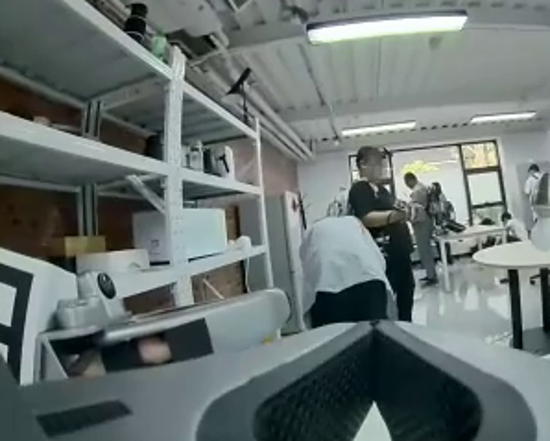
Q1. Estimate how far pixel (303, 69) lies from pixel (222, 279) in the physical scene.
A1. Roughly 2.36 m

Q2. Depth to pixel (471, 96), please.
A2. Roughly 3.08 m

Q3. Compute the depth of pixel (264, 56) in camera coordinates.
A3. Roughly 2.66 m

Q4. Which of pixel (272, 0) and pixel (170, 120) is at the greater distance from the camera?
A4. Pixel (272, 0)

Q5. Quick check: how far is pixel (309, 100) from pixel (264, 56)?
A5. Roughly 1.22 m

